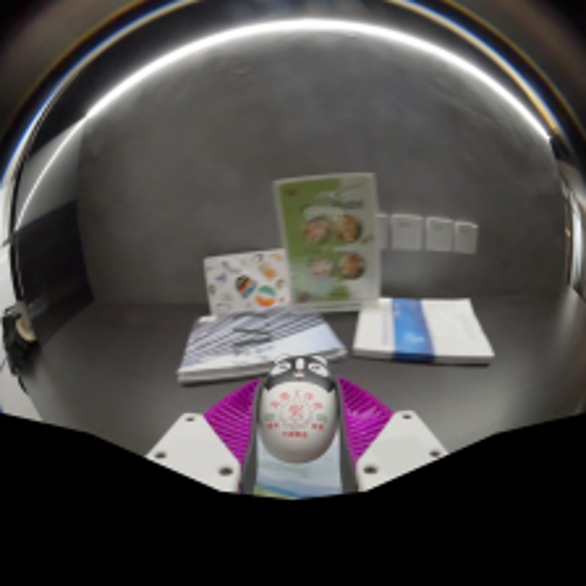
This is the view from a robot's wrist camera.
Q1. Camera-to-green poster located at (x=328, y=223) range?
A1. 47.0 centimetres

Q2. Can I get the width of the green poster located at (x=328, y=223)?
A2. 21.5 centimetres

